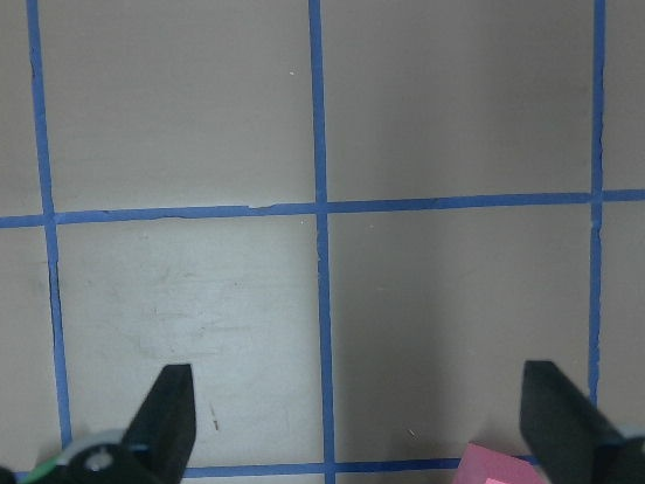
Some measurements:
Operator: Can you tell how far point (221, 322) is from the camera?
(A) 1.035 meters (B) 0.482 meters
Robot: (B)
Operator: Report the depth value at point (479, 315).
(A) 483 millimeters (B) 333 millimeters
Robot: (A)
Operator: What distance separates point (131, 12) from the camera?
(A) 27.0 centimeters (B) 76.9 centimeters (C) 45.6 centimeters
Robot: (C)
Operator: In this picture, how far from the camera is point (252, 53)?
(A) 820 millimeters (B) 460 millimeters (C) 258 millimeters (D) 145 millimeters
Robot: (B)
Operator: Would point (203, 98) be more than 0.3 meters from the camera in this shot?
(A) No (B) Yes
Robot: (B)
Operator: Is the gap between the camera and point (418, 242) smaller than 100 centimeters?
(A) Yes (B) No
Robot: (A)
